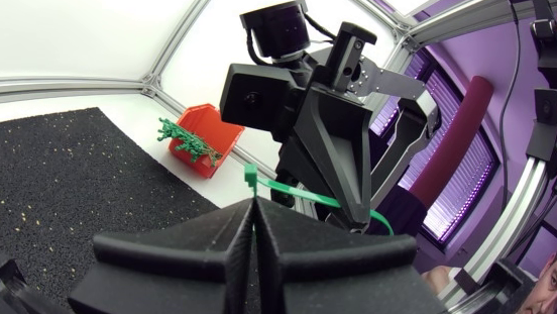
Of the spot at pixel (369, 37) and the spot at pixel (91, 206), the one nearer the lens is the spot at pixel (369, 37).
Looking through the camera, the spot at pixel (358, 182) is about 12.1 centimeters away.
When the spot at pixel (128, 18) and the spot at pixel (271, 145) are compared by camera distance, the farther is the spot at pixel (271, 145).
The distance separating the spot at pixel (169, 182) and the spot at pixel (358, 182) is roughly 39.0 centimeters.
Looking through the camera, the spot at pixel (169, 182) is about 41.1 centimeters away.
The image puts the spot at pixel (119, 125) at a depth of 45.1 centimeters.
